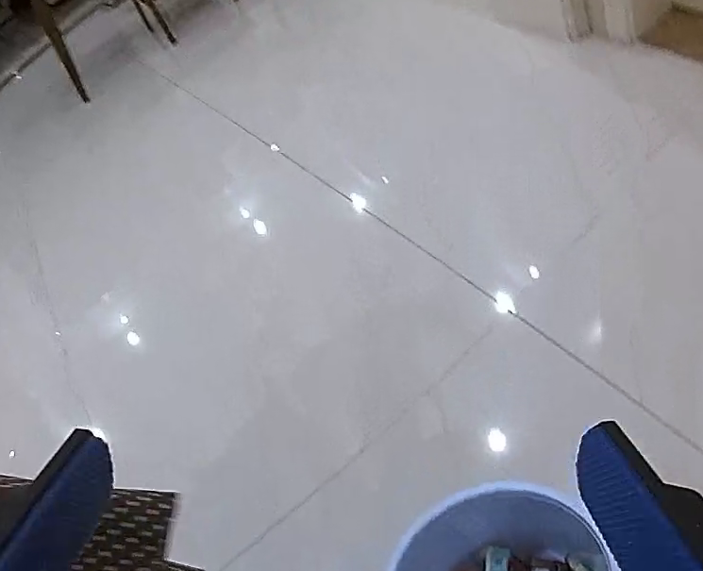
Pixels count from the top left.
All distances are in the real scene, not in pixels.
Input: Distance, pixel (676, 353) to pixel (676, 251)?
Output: That's roughly 0.21 m.
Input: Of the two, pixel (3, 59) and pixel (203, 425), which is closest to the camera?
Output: Pixel (203, 425) is nearer.
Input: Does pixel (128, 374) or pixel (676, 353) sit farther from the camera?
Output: It's pixel (128, 374).
